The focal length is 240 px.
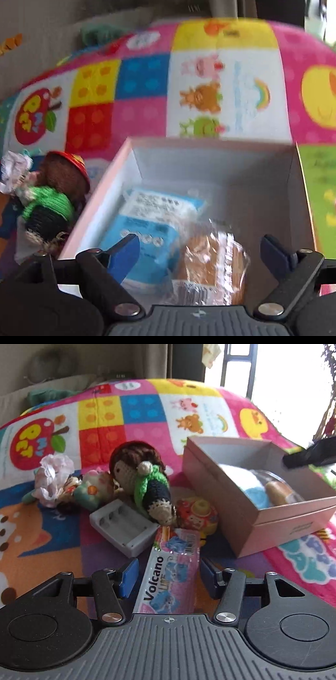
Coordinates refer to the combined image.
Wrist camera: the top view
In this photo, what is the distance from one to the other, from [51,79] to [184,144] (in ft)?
1.304

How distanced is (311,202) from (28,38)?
1.669 metres

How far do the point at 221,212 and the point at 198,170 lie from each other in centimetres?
5.9

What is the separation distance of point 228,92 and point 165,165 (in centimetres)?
17.6

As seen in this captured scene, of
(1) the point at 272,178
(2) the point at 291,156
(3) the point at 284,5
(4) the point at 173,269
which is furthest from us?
(3) the point at 284,5

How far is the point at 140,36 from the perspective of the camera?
1.574ft

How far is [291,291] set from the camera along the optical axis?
5.8 cm

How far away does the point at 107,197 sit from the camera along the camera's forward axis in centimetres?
24.3

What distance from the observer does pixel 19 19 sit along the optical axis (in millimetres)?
1131

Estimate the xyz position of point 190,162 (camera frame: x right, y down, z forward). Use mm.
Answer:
(27, -7, 289)

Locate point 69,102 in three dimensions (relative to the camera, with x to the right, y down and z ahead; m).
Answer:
(-0.198, -0.130, 0.447)

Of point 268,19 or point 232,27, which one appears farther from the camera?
point 268,19

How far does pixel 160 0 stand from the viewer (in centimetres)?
101.2

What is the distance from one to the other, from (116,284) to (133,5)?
1.230 m

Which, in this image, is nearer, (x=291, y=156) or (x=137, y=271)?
(x=137, y=271)

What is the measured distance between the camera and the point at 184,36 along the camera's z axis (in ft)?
1.434

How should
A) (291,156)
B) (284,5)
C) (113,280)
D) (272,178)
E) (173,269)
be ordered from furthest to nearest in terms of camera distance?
(284,5) → (272,178) → (291,156) → (173,269) → (113,280)

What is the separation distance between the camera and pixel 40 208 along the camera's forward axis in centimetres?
24.4

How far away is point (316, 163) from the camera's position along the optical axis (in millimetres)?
297

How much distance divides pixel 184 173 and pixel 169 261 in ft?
0.424

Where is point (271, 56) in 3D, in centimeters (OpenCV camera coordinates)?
(17.8, -20.2, 37.2)

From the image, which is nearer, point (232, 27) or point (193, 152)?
point (193, 152)

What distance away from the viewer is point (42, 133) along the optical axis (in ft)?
1.488
